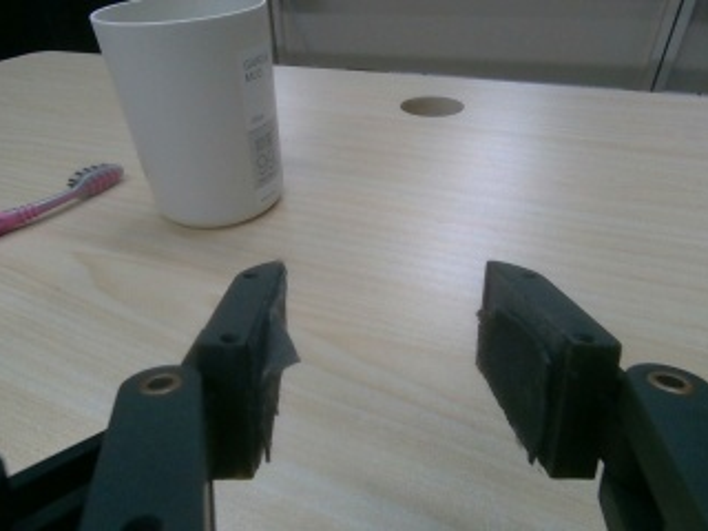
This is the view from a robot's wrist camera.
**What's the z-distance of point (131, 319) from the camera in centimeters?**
18.8 centimeters

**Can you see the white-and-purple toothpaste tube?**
no

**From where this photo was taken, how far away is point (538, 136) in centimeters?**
32.0 centimeters

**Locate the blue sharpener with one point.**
no blue sharpener in this image

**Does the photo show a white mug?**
yes

